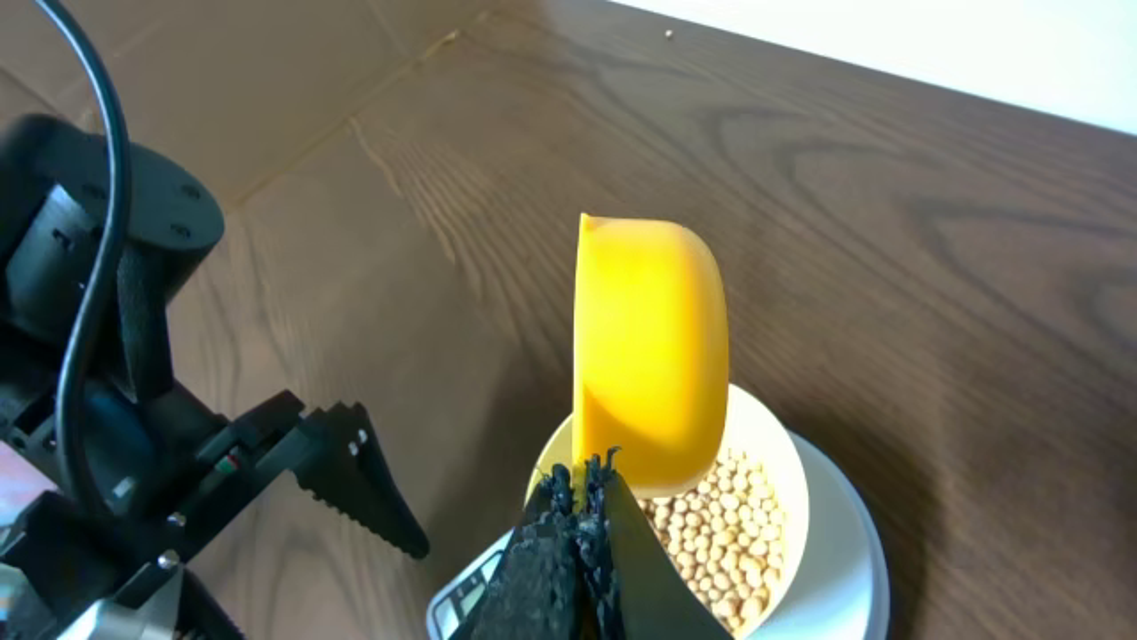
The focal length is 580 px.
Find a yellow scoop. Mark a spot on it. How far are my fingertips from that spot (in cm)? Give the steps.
Where the fingertips would meet: pixel (562, 529), depth ≈ 9.5 cm
Yellow scoop: pixel (649, 322), depth ≈ 10.9 cm
Forward = object depth − fingertip depth = 10.9 − 9.5 = 1.4 cm
Right of the fingertips ≈ 1.6 cm
Down from the fingertips ≈ -3.4 cm
Total distance = √(forward² + right² + down²) = √(1.4² + 1.6² + (-3.4)²) = 4.0 cm
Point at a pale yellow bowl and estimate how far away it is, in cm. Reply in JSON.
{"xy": [755, 434], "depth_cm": 24.1}
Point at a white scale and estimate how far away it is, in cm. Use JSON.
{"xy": [835, 605], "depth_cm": 22.4}
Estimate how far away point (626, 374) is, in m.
0.108
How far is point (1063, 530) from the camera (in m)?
0.240
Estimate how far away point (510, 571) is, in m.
0.069
